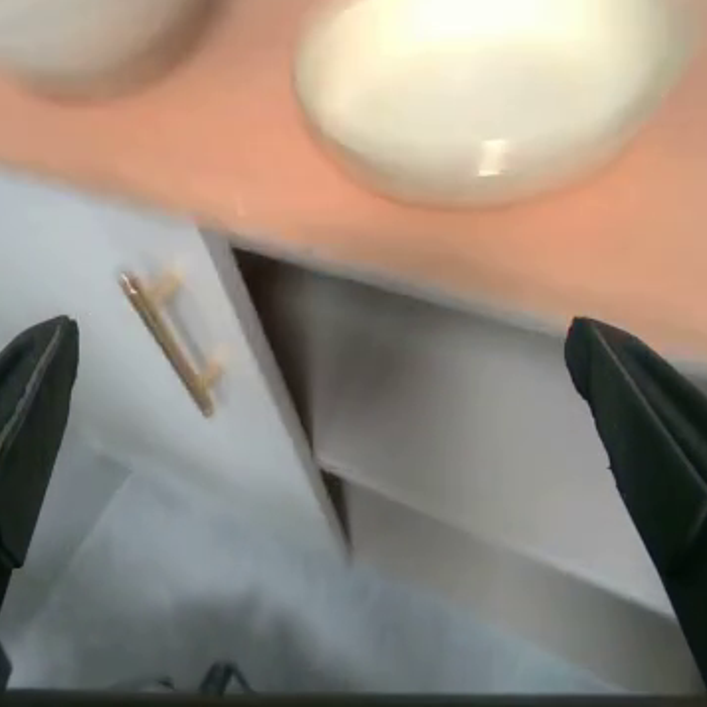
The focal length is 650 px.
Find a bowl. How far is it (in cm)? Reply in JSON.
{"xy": [476, 94], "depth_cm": 27.4}
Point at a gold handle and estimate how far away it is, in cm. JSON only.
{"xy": [147, 298], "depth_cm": 36.8}
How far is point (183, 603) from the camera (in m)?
0.96
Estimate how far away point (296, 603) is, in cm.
92.3
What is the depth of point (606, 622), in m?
0.71
